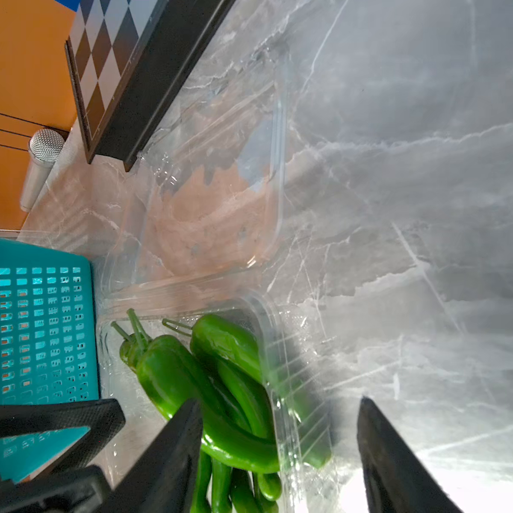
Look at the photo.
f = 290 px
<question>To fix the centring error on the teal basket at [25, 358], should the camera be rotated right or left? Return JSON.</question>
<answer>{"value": "left"}</answer>
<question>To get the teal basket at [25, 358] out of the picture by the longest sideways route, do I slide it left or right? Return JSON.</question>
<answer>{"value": "right"}</answer>
